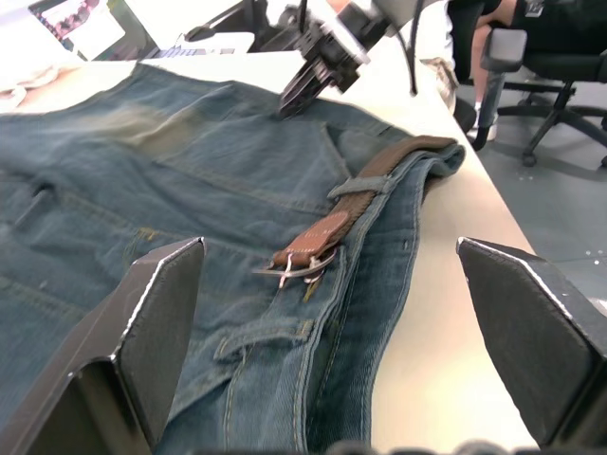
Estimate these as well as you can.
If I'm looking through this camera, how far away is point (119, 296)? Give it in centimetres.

Around 7.0 cm

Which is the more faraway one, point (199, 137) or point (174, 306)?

Point (199, 137)

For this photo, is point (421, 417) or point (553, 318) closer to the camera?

Point (553, 318)

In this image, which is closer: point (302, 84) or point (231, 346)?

Point (231, 346)

